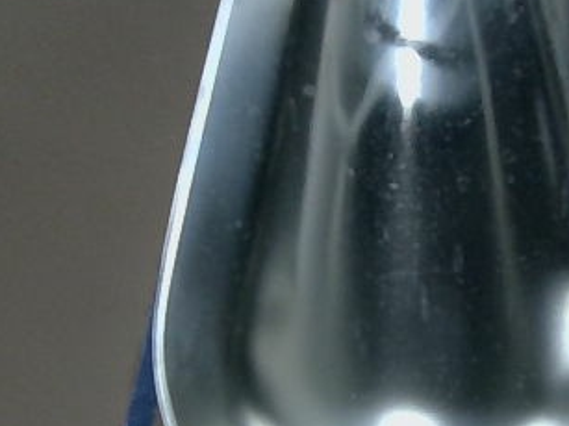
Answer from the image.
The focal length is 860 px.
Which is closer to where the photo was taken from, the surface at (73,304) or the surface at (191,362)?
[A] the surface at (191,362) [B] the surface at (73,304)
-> [A] the surface at (191,362)
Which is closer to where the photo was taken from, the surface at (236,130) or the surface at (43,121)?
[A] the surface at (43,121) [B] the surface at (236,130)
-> [B] the surface at (236,130)
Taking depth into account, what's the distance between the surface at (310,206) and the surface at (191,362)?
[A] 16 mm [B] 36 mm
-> [B] 36 mm
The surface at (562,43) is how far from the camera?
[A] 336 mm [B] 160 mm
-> [B] 160 mm
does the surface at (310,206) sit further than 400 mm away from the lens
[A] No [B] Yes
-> [A] No
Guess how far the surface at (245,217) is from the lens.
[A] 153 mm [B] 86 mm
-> [A] 153 mm
